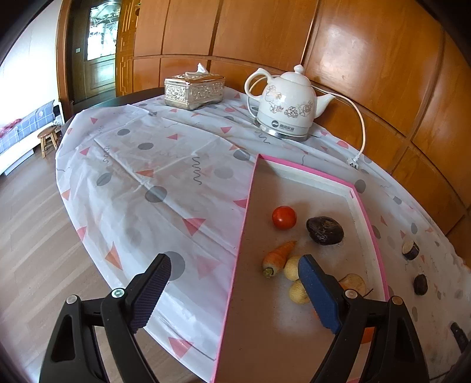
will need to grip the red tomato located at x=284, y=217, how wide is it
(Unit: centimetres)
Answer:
3.1cm
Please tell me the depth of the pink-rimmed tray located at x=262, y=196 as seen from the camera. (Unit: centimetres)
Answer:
24.8cm
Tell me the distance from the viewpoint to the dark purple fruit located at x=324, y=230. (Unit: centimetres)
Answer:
18.9cm
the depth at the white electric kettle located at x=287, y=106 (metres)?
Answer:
0.359m
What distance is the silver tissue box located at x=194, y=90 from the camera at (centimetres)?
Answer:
42.5cm
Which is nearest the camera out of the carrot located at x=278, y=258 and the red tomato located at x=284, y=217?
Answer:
the carrot
